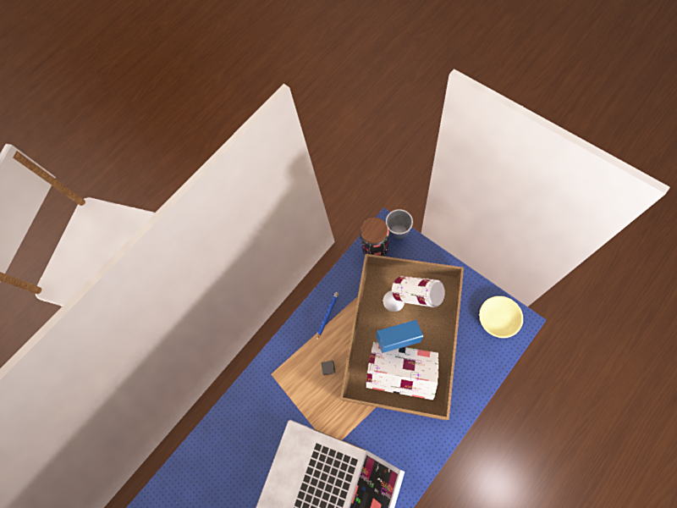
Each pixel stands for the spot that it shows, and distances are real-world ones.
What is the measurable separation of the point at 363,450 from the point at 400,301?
14.87 inches

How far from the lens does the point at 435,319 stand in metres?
1.223

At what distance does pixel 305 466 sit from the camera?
1.125 meters

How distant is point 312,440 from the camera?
1.143 metres

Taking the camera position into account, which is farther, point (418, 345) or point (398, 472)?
point (418, 345)

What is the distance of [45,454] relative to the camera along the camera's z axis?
129.3 centimetres

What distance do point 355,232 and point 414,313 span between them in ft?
3.267

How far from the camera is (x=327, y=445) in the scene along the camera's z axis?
1.136 metres

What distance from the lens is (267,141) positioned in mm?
1241

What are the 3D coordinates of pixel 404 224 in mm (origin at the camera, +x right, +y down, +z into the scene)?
(191, -84, 1313)

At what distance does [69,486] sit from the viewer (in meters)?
1.528

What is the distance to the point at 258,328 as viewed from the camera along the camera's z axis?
2063 millimetres

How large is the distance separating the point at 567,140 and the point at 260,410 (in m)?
1.004

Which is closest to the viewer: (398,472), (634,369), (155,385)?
(398,472)

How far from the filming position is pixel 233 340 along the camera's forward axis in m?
1.906

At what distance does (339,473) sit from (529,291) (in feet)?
3.664

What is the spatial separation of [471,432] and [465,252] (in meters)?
0.731

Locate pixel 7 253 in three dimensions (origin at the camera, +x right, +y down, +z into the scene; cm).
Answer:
(-113.9, -0.1, 157.1)

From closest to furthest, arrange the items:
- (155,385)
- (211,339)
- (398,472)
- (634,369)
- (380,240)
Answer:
(398,472) < (380,240) < (155,385) < (211,339) < (634,369)

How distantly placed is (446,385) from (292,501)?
0.470 meters

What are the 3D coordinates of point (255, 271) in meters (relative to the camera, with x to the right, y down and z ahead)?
(-0.305, 0.063, 1.670)

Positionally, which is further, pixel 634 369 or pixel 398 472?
pixel 634 369
